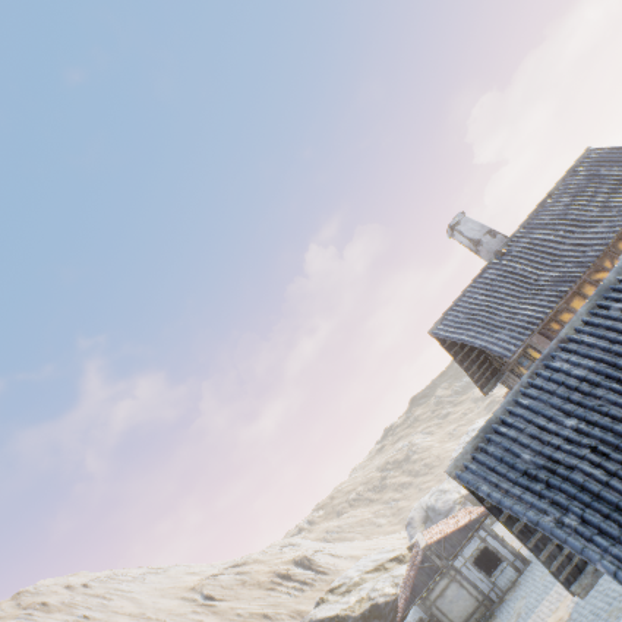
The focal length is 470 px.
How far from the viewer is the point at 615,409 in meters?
6.42

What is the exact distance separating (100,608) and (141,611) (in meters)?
8.13

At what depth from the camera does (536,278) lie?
17.1 metres

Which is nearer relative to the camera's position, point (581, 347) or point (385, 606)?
point (581, 347)

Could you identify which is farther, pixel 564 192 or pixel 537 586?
pixel 537 586

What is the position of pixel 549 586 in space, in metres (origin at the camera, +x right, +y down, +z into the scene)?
(10.42, 12.14, 19.76)

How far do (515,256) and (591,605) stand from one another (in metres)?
12.6

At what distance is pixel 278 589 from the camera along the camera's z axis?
62329 millimetres

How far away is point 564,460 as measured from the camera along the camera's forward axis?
20.5 ft

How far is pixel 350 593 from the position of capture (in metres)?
36.9

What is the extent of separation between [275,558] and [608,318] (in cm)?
7809

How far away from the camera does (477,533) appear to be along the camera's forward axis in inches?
991

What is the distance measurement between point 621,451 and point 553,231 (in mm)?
14059

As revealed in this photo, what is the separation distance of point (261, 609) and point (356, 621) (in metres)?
31.3

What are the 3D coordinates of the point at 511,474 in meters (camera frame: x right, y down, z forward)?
(2.84, 2.37, 6.56)

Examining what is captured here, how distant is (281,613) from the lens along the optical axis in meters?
56.1

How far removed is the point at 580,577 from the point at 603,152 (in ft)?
56.1

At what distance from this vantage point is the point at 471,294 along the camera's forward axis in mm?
18544

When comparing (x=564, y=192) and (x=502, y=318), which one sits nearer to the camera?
(x=502, y=318)

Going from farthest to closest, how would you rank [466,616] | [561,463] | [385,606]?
1. [385,606]
2. [466,616]
3. [561,463]

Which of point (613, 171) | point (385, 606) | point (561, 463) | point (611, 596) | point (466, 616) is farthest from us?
point (385, 606)

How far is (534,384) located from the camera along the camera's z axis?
24.1 feet

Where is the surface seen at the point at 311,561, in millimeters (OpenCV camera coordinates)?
(-83, 37057, 65499)
